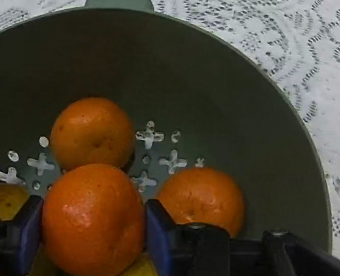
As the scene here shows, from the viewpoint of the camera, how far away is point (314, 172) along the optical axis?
137 millimetres

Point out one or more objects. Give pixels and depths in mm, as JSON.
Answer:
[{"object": "dark green perforated bowl", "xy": [264, 102], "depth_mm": 154}]

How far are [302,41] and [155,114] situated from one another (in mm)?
128

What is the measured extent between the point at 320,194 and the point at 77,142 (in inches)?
4.67

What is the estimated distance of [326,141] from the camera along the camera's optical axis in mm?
228

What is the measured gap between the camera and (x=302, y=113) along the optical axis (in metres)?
0.235

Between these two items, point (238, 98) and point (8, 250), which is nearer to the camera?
point (8, 250)

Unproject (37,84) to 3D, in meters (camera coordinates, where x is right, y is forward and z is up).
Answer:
(-0.070, 0.187, 0.029)

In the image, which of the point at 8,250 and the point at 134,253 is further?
the point at 134,253

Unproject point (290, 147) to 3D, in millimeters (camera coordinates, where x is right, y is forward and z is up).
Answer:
(50, 148, -4)

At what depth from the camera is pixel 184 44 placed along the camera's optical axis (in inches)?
6.52

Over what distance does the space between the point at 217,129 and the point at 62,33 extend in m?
0.091

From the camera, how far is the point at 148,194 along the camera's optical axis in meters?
0.215

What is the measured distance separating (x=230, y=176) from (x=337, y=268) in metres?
0.113

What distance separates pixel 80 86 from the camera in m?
0.196

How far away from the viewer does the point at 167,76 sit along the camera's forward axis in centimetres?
18.4

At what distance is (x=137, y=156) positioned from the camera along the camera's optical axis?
223 millimetres
